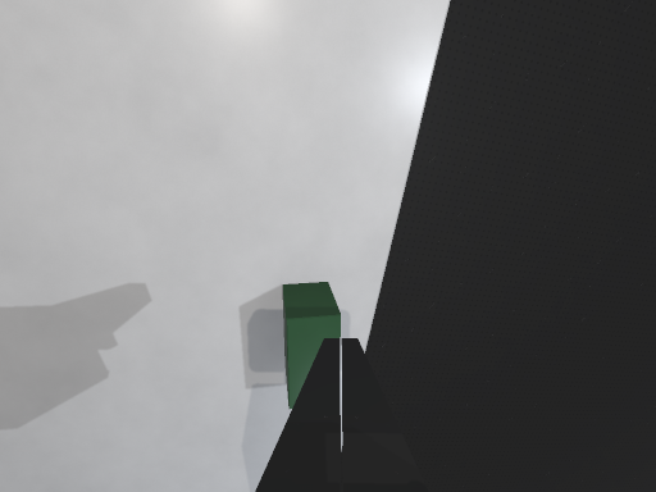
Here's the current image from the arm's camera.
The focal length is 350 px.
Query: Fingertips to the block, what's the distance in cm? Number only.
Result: 12.8
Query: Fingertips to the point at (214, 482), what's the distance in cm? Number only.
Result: 33.8
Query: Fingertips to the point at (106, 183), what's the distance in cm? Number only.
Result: 22.3
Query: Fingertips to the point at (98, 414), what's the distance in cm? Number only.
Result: 30.4
